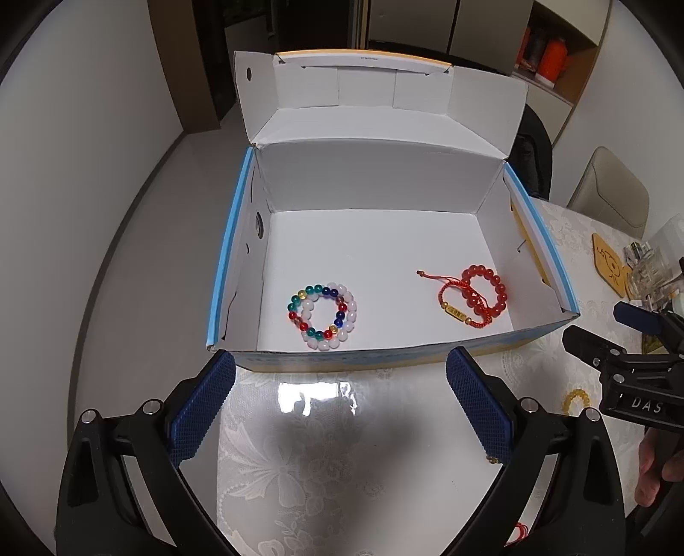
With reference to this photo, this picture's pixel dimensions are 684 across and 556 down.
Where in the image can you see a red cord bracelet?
(457,310)

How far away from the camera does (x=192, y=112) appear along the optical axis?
1593mm

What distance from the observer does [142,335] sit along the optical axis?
1.000 meters

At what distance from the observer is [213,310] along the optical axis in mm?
173

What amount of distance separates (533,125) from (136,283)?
68.74 inches

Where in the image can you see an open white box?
(543,244)

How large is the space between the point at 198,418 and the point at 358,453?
0.219 metres

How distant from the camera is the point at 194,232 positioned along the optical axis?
1.279 m

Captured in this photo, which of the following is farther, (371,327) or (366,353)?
(371,327)

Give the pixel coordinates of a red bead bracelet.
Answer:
[492,288]

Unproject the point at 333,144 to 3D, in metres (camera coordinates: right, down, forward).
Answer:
(-0.007, -0.156, 0.271)

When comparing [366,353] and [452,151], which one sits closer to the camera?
[366,353]

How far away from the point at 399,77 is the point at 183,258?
50.12 inches

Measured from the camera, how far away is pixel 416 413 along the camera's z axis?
25.2cm

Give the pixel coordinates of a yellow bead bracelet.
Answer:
[575,400]

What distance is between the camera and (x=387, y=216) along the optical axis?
1.205 feet

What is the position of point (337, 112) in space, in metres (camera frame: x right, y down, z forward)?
(-0.002, -0.278, 0.370)

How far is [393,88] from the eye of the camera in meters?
0.390

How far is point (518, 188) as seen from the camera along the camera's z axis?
0.262 meters

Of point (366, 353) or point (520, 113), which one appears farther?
point (520, 113)

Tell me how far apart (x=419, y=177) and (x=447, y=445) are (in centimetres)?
33.2
